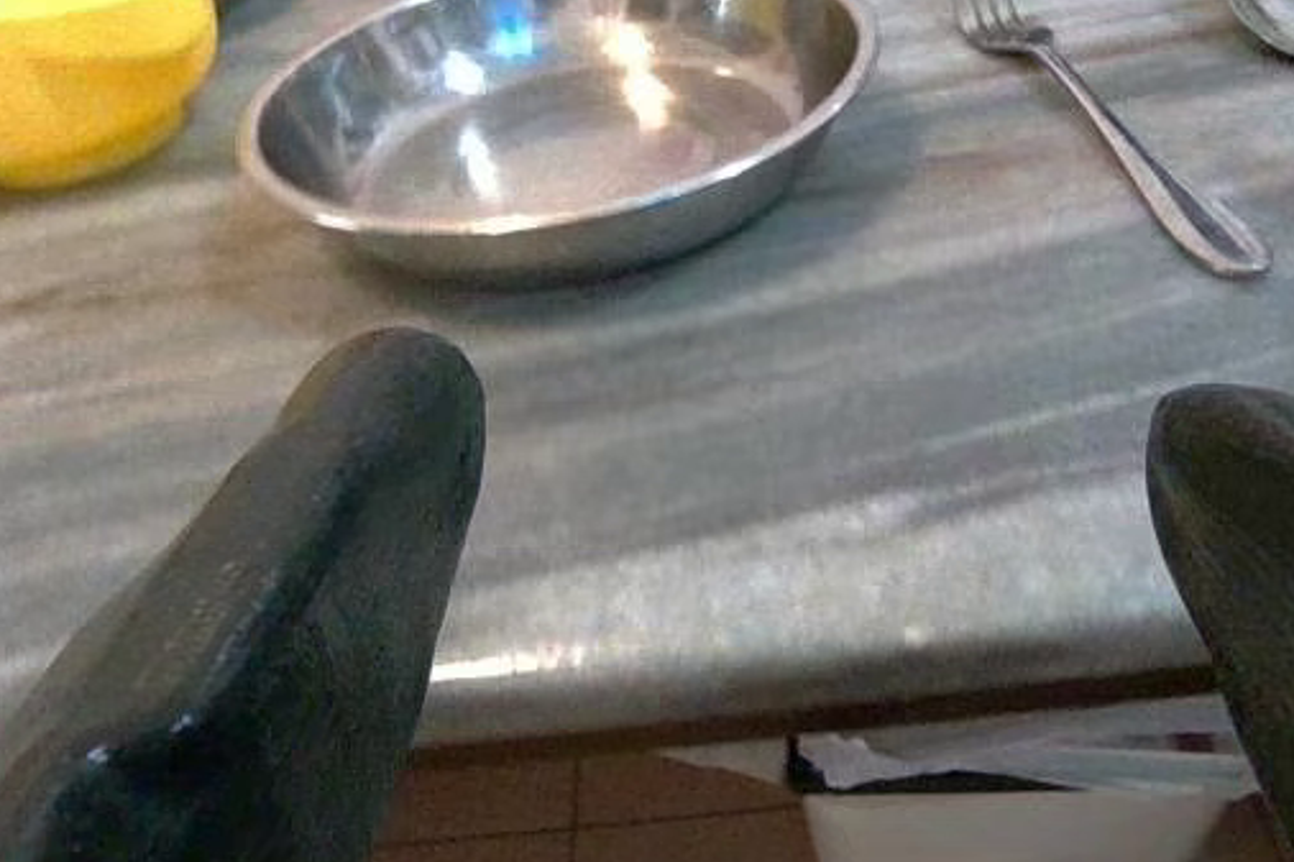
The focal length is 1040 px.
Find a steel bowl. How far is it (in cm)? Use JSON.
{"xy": [579, 116], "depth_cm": 30.5}
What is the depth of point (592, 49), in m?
0.320
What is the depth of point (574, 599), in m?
0.177
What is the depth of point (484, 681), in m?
0.168
